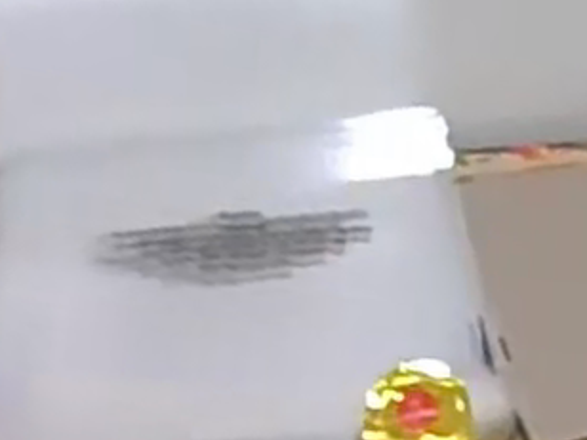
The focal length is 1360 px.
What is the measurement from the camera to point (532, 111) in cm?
68.5

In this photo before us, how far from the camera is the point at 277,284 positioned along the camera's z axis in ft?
1.991

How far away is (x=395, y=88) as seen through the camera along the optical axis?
2.232 ft

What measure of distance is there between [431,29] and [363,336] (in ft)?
0.546

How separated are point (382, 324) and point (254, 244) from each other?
72 millimetres

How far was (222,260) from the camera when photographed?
616 millimetres

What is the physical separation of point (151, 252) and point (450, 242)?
13.5 cm

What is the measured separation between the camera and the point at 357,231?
62.3 centimetres

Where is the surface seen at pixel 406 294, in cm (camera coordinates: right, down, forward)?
(5.0, 3.3, 59.7)

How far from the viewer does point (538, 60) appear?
0.670 meters

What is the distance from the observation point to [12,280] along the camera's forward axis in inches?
23.62

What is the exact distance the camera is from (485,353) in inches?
21.73

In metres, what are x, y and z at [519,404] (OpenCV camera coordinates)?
(0.092, 0.075, 0.546)

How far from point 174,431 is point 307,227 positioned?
11.7 centimetres

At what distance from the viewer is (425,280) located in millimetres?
599

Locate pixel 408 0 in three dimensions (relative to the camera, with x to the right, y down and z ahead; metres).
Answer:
(0.056, -0.105, 0.658)

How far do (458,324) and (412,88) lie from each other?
0.146m

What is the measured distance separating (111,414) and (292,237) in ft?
0.388
